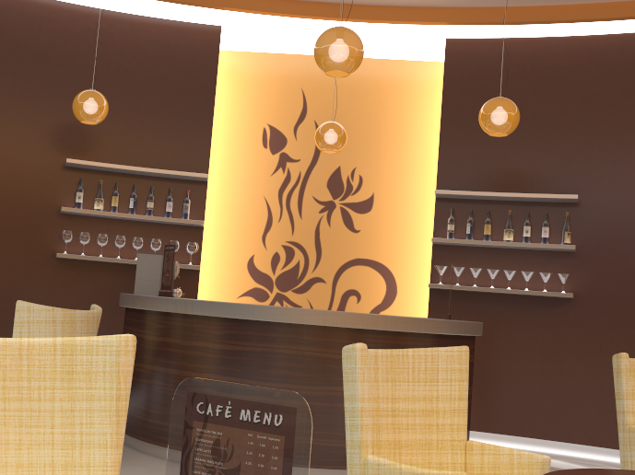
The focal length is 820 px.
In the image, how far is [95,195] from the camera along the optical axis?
25.1 feet

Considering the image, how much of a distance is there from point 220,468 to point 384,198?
7652 millimetres

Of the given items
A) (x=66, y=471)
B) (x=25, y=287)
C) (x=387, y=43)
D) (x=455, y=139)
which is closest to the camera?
(x=66, y=471)

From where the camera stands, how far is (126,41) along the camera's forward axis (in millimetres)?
7823

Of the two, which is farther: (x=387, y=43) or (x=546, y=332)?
(x=387, y=43)

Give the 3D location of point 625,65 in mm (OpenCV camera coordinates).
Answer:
(2764, -1547, 7491)

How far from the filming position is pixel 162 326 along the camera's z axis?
564 centimetres

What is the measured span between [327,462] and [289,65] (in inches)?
190

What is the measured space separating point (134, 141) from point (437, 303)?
327cm

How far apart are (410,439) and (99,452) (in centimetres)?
142

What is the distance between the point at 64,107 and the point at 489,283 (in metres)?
4.31

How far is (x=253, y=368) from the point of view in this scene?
5.29 m

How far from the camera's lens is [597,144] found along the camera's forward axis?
7.51 m

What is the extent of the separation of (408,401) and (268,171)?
19.3 feet

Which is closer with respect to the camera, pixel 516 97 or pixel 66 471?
pixel 66 471

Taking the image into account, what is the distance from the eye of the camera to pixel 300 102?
873 cm

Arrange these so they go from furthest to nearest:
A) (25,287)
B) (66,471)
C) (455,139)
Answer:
(455,139) > (25,287) > (66,471)

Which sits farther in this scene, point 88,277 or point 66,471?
point 88,277

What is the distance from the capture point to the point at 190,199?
25.8 feet

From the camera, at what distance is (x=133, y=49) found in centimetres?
784

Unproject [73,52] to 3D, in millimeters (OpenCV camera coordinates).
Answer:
(-2316, -1761, 7645)

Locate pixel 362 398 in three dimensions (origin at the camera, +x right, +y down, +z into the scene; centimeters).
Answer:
(14, 50, 255)

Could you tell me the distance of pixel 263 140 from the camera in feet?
28.6
